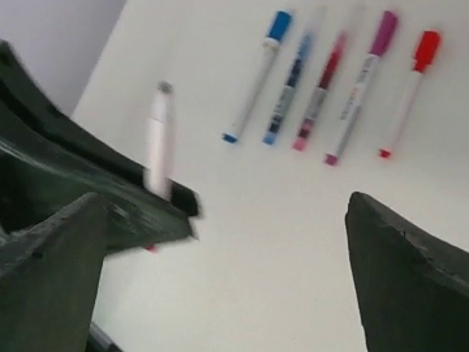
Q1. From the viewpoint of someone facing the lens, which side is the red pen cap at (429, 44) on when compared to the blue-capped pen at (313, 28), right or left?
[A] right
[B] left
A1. [B] left

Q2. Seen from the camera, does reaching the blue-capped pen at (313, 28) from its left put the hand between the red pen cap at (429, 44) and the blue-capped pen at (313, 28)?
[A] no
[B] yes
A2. [A] no

